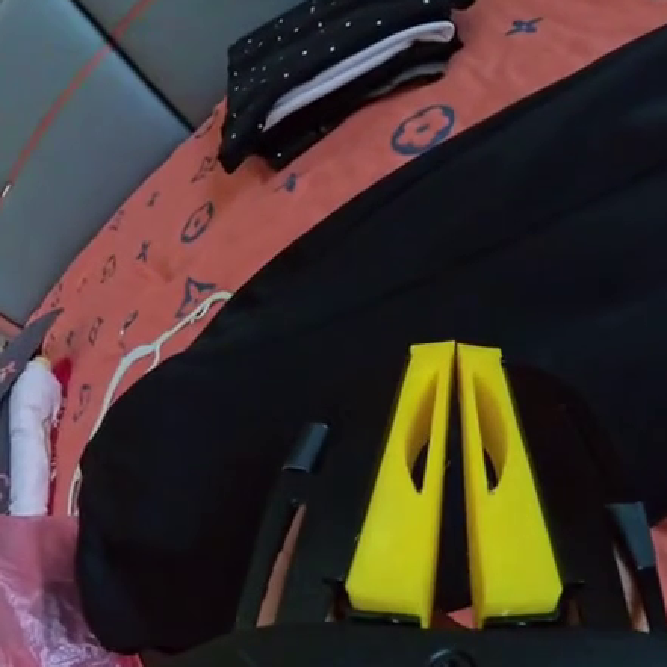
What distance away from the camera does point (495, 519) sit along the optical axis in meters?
0.068

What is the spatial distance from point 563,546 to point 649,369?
150mm

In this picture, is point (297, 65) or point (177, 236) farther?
point (177, 236)

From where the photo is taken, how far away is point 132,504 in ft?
1.003

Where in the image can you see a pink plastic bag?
(21, 649)

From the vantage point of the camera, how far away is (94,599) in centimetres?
26.8

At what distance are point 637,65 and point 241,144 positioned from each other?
0.399 metres

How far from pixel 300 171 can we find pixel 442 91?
179 millimetres

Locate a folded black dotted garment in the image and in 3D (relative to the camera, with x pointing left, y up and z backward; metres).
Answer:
[336, 52], at (0.011, 0.299, -0.405)

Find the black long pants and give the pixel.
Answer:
(642, 210)

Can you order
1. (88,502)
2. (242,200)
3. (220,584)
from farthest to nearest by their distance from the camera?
(242,200) > (88,502) > (220,584)

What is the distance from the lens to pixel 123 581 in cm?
27.1

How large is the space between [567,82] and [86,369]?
2.445ft

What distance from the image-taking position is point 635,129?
20.5 centimetres

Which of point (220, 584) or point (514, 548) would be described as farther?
point (220, 584)

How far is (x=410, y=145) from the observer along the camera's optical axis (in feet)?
1.217

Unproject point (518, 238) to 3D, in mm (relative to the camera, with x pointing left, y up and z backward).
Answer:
(-108, 58, -233)

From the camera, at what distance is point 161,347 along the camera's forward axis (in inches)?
19.02

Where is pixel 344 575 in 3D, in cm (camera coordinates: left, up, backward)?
(0.0, -4.0, -6.5)

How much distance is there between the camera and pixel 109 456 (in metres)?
0.347
